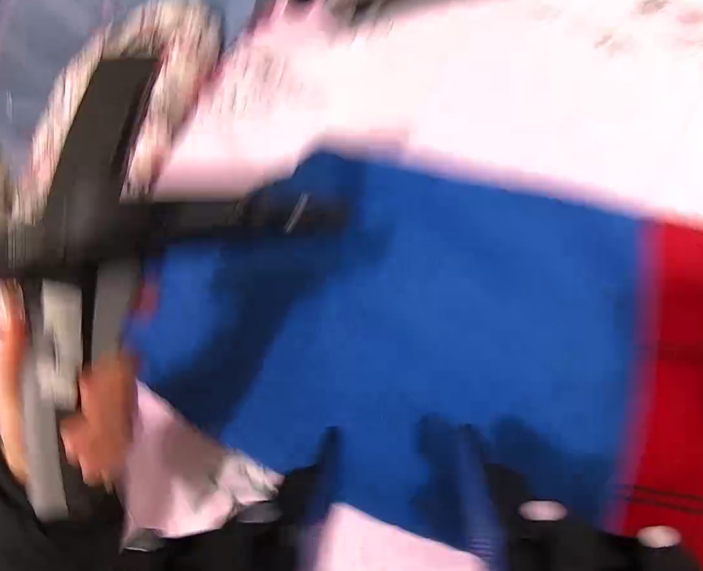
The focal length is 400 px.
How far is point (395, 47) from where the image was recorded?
0.300 meters

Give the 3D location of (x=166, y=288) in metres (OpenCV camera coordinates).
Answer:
(-0.140, -0.002, 0.277)

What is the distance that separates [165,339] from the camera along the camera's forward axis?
0.248m

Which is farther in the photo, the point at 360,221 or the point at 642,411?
the point at 360,221

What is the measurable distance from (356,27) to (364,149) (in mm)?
207

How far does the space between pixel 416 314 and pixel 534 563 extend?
0.117 meters

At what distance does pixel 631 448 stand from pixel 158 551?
0.460ft

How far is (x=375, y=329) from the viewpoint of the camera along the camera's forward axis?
0.567 ft

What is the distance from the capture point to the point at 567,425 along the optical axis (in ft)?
0.376

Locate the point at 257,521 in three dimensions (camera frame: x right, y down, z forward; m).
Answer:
(-0.022, 0.050, 0.074)

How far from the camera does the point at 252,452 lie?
0.169 metres

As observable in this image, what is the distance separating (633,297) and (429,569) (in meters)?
0.126

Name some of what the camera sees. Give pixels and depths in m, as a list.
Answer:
- pants [440, 317]: 0.161 m

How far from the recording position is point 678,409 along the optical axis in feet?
0.313

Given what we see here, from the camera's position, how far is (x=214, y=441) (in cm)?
19.2

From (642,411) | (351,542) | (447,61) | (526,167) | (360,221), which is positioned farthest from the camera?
(447,61)

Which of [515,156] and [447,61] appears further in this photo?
[447,61]

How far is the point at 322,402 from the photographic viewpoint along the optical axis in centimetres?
16.7
